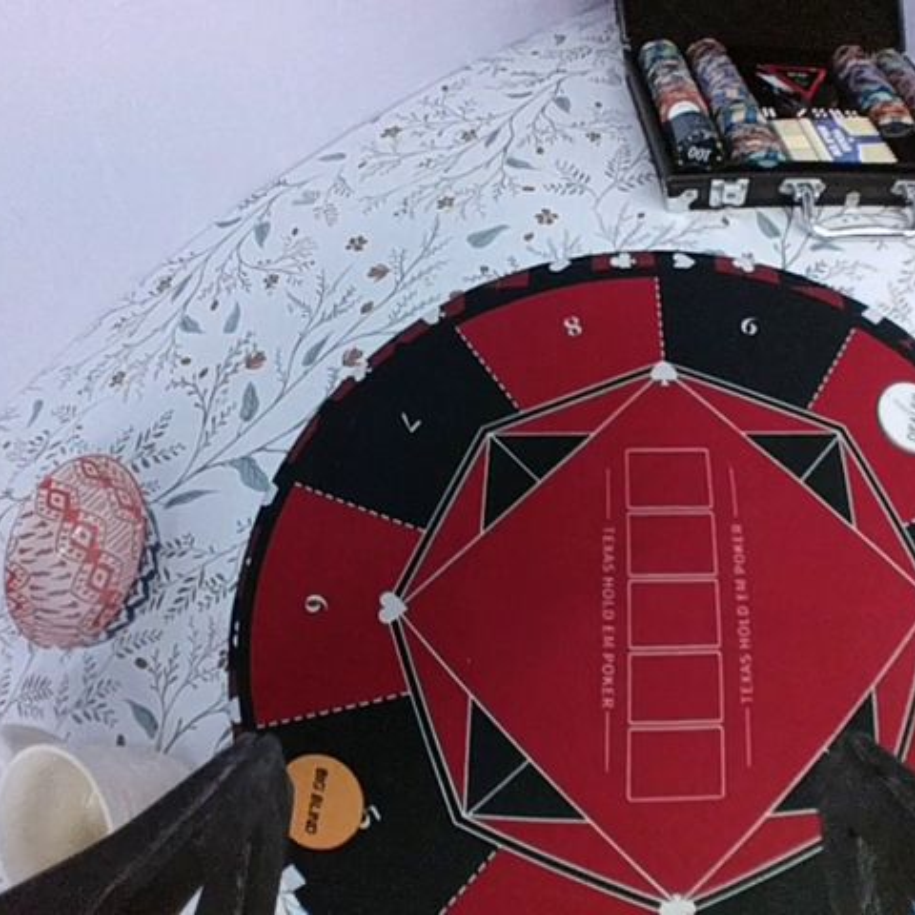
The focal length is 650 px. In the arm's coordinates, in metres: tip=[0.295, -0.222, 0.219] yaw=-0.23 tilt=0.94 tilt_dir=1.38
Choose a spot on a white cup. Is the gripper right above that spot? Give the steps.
White cup: at (63, 795)
Spot straight below the gripper: (578, 773)
Error right in the image ~ -0.265 m
Error up in the image ~ -0.044 m
Image right, in the arm's axes = (cos(yaw), sin(yaw)) = (cos(-0.23), sin(-0.23)) = (0.974, -0.228)
Image up, in the arm's axes = (-sin(yaw), cos(yaw)) = (0.228, 0.974)
Move = error right * image right + error up * image up = -0.265 * (0.974, -0.228) + (-0.044) * (0.228, 0.974) = (-0.268, 0.018) m
New position = tip + move = (0.295, -0.222) + (-0.268, 0.018) = (0.027, -0.204) m
Length of the move = sqrt((-0.268)**2 + 0.018**2) = 0.269 m
Lined up (within 0.02 m)? 0.269 >= 0.02, so no
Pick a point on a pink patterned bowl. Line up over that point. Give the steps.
Pink patterned bowl: at (75, 548)
Spot straight below the gripper: (578, 773)
Error right in the image ~ -0.313 m
Error up in the image ~ 0.105 m
Image right, in the arm's axes = (cos(yaw), sin(yaw)) = (cos(-0.23), sin(-0.23)) = (0.974, -0.228)
Image up, in the arm's axes = (-sin(yaw), cos(yaw)) = (0.228, 0.974)
Move = error right * image right + error up * image up = -0.313 * (0.974, -0.228) + 0.105 * (0.228, 0.974) = (-0.281, 0.174) m
New position = tip + move = (0.295, -0.222) + (-0.281, 0.174) = (0.014, -0.048) m
Length of the move = sqrt((-0.281)**2 + 0.174**2) = 0.331 m
Lined up before the move (within 0.02 m)? 0.331 >= 0.02, so no
